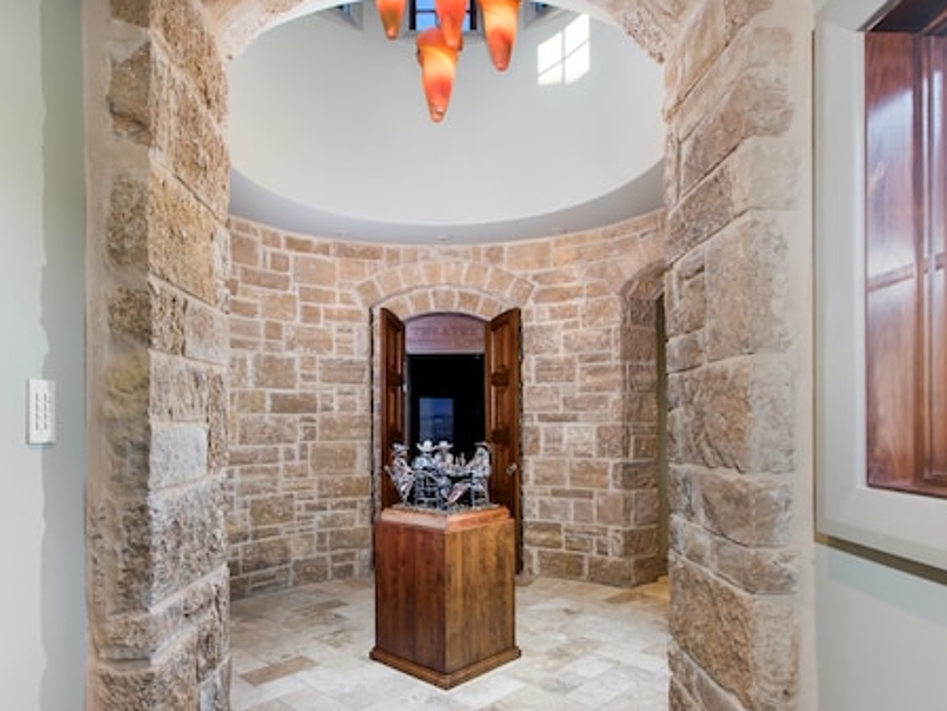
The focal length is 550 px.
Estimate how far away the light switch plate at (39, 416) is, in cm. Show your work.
Endpoints: (41, 378), (41, 446)
Physical size ≈ 12.2 cm
Size in pixels = 446 - 378 = 68 px
Distance from the camera = focal length · physical size / size in pixels = 550 · 12.2 / 68 = 98.7 cm
